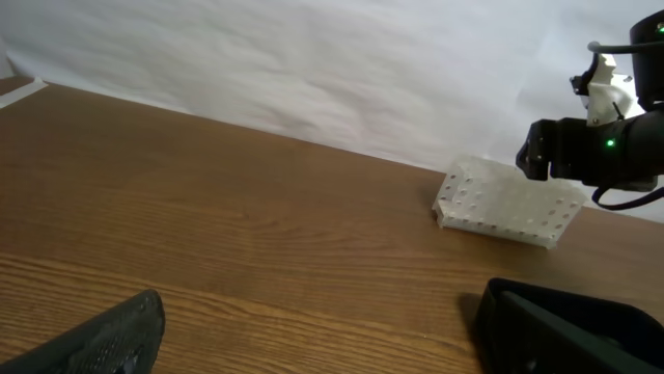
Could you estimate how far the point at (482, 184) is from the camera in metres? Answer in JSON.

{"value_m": 0.455}

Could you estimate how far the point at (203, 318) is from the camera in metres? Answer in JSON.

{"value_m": 0.283}

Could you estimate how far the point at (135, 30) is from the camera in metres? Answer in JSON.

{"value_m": 0.561}

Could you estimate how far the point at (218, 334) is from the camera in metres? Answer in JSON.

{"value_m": 0.274}

